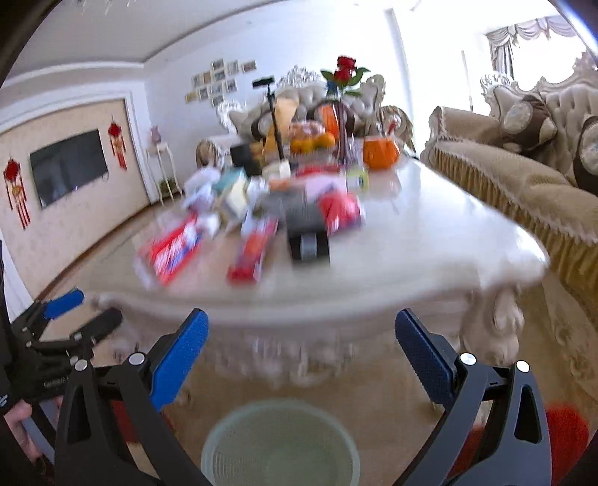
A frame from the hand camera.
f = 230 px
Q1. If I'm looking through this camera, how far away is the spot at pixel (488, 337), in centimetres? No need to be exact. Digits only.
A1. 22

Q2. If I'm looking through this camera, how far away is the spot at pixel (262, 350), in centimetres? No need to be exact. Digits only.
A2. 26

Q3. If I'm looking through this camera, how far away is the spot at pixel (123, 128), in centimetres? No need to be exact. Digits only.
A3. 234

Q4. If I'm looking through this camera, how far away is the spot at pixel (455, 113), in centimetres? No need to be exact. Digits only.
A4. 104

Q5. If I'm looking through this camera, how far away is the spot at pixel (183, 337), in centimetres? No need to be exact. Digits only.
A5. 8

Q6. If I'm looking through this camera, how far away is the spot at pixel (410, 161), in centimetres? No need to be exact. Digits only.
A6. 61

